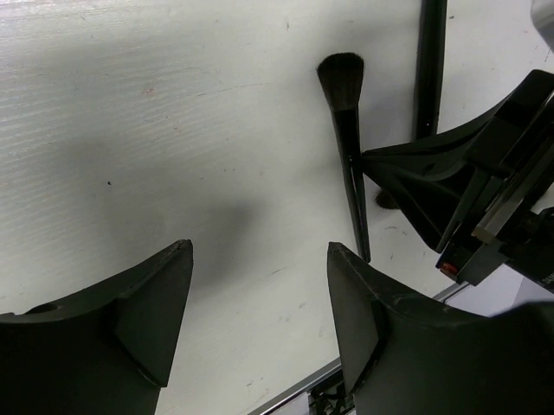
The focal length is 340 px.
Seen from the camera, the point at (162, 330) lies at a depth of 11.0 centimetres.
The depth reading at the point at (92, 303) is 7.9 centimetres.
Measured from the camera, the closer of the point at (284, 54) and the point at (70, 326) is the point at (70, 326).
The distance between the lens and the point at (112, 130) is 15.3 centimetres.
